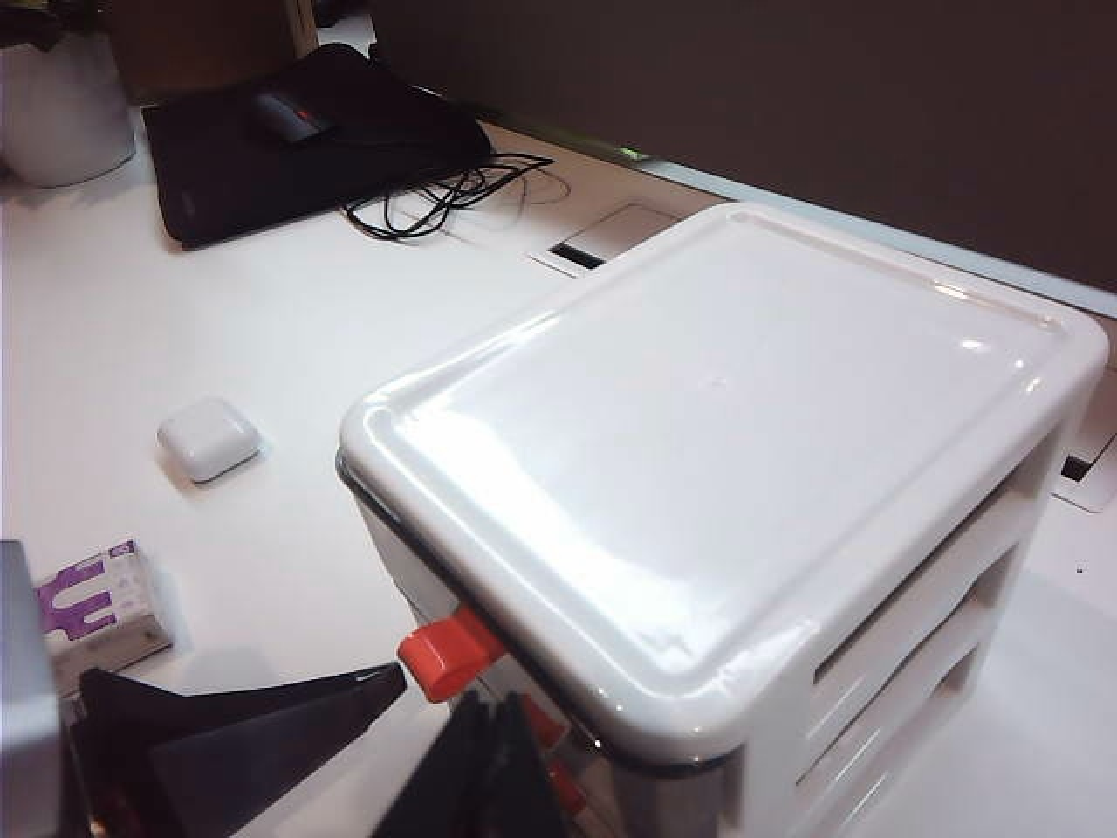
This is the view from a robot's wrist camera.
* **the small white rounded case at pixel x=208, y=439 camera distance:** 44 cm
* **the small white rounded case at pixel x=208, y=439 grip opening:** 4 cm
